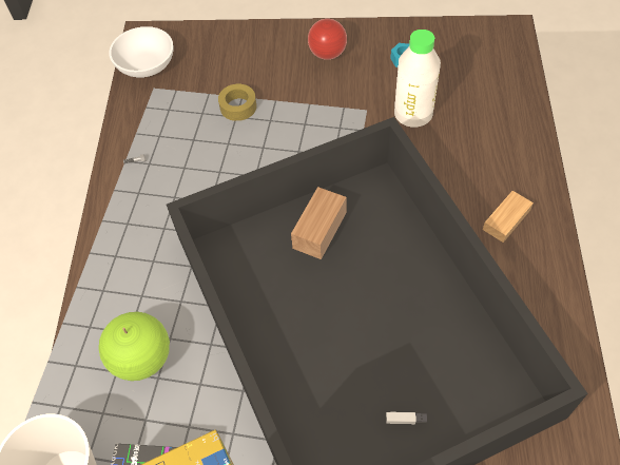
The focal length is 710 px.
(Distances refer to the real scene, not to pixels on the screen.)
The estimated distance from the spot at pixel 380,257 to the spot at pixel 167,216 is 277mm.
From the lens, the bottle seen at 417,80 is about 906mm away.
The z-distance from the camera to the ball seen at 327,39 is 1011mm.
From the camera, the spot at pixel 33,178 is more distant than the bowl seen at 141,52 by 824mm.
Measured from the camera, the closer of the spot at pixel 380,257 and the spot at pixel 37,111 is the spot at pixel 380,257.
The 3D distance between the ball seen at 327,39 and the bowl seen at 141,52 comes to 283mm.
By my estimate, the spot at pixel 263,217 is 904mm from the camera.
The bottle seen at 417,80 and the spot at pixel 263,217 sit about 261mm from each other.
